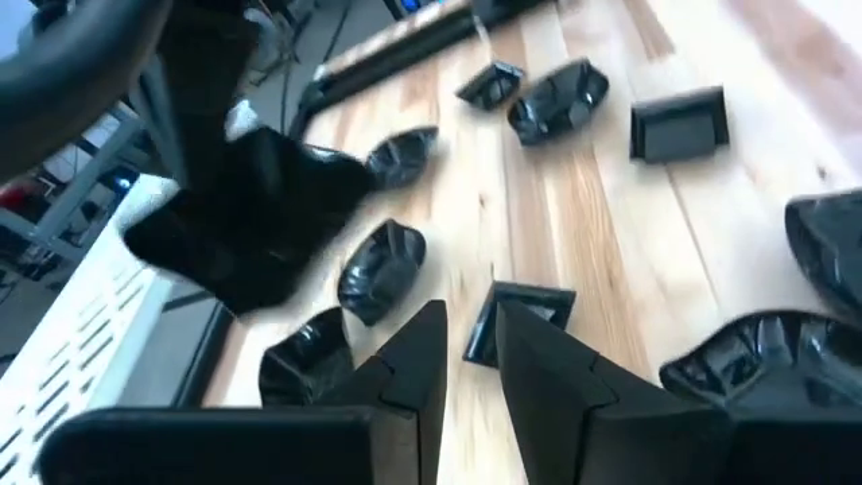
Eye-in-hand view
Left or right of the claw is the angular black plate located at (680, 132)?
Right, that's it.
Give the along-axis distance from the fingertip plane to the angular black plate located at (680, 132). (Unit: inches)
About 9.2 in.
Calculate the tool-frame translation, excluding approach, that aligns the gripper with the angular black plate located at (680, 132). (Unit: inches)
The gripper should go 6.8 in right and 1.0 in up.
